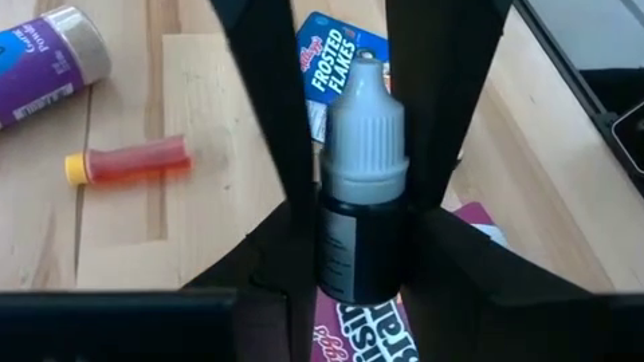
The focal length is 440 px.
Guess how far the red tube is from the lens. (in inches) 9.5in
will need to grip the red tube, how wide is it
(in inches) 0.8in
Distance, the red tube at pixel (130, 162) to the pale grey cap at pixel (364, 141) (inches)? 7.8in
From this vantage point, how far off is the pale grey cap (inches)? 3.1in
